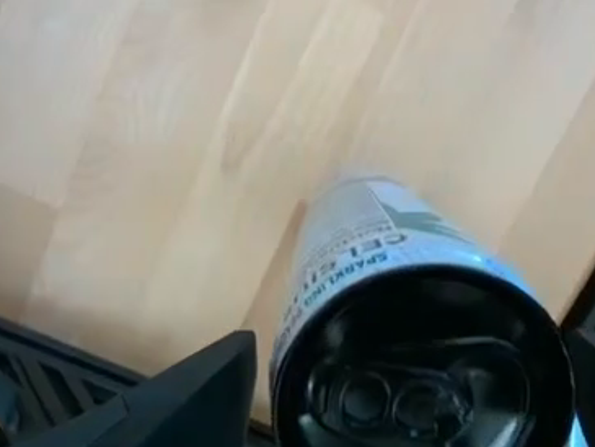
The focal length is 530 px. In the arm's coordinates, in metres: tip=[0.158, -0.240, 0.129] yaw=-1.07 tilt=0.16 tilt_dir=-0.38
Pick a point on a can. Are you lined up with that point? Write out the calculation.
Can: at (424, 410)
Where the gripper would land: (407, 352)
Error right in the picture ≈ 0.000 m
Error up in the picture ≈ -0.006 m
Picture right, in the arm's axes = (cos(yaw), sin(yaw)) = (cos(-1.07), sin(-1.07)) = (0.480, -0.877)
Picture up, in the arm's axes = (-sin(yaw), cos(yaw)) = (0.877, 0.480)
Move = error right × picture right + error up × picture up = 0.000 × (0.480, -0.877) + (-0.006) × (0.877, 0.480) = (-0.005, -0.003) m
Target = tip + move = (0.158, -0.240) + (-0.005, -0.003) = (0.153, -0.243) m
Distance to move = √((-0.005)² + (-0.003)²) = 0.006 m
Lined up (within 0.02 m)? 0.006 < 0.02, so yes
